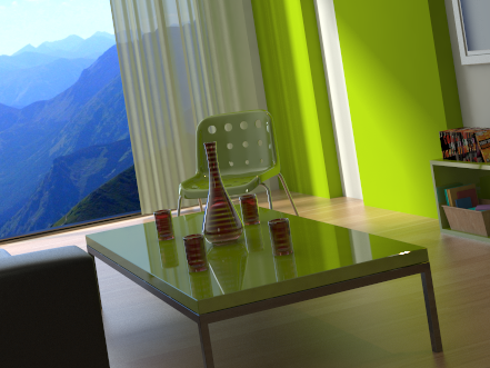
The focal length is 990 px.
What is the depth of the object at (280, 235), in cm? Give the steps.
Opposite edges: (277, 218), (284, 256)
Physical span ≈ 13.7 cm
Apparent span = √((284 - 277)² + (256 - 218)²) = 39 px
Depth = focal length · physical span / apparent span = 990 · 13.7 / 39 = 347.8 cm
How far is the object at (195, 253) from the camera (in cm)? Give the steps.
Opposite edges: (193, 233), (199, 272)
Physical span ≈ 13.7 cm
Apparent span = √((199 - 193)² + (272 - 233)²) = 39 px
Depth = focal length · physical span / apparent span = 990 · 13.7 / 39 = 347.8 cm
